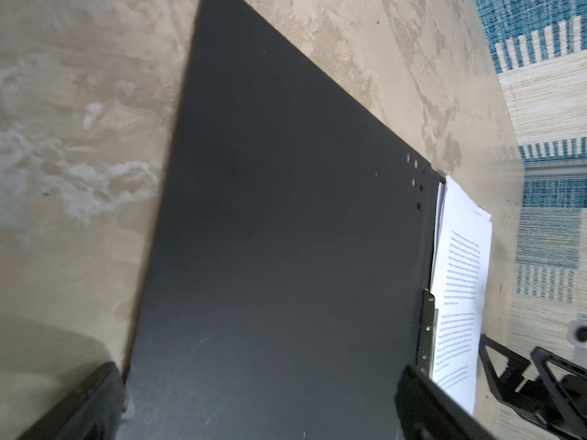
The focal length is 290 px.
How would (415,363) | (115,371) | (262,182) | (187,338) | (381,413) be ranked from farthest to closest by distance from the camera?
(415,363) > (381,413) > (262,182) > (187,338) > (115,371)

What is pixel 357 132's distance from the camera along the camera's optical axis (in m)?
0.196

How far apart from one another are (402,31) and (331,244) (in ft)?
0.582

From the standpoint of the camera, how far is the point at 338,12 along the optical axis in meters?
0.176

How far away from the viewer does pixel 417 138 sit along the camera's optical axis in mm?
270

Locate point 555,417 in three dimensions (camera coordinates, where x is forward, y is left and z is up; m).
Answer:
(0.385, -0.310, -0.220)

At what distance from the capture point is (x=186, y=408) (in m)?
0.113

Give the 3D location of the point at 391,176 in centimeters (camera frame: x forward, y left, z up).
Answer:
(23.2, -7.4, 3.2)

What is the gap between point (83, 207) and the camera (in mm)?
84

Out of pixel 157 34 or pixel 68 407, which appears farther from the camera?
pixel 157 34

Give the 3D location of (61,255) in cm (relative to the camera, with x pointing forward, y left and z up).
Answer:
(8.1, 6.9, -1.0)

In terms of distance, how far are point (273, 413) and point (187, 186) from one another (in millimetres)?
115

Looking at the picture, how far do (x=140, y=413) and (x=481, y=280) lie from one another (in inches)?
18.95

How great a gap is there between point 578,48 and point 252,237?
595 mm

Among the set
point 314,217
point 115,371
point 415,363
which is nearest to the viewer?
point 115,371

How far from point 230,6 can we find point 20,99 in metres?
0.086

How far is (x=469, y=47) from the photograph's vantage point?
373mm

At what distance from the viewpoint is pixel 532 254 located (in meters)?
0.743

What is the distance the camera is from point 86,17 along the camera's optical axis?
0.082 m

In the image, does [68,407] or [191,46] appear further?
[191,46]

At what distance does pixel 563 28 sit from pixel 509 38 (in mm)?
58

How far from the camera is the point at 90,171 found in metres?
0.085

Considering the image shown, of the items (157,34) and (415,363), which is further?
(415,363)
